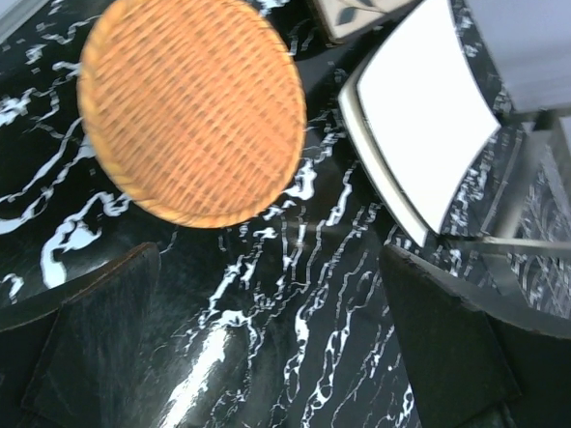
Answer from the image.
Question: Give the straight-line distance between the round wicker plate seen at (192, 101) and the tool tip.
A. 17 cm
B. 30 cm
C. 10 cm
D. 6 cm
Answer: A.

